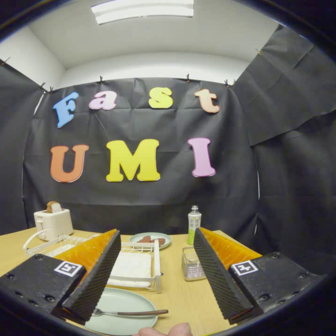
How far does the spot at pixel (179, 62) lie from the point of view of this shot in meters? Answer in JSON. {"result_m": 1.271}
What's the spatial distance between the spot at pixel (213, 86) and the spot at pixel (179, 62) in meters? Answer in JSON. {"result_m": 0.535}
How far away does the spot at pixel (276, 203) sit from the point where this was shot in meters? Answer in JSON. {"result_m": 0.766}
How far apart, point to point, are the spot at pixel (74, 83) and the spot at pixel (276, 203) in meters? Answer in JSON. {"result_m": 2.046}
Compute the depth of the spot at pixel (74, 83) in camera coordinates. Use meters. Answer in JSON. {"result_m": 1.026}
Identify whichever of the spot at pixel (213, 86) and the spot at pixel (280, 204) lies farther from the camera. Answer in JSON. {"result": "spot at pixel (213, 86)"}
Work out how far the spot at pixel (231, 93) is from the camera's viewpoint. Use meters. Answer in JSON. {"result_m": 1.188}
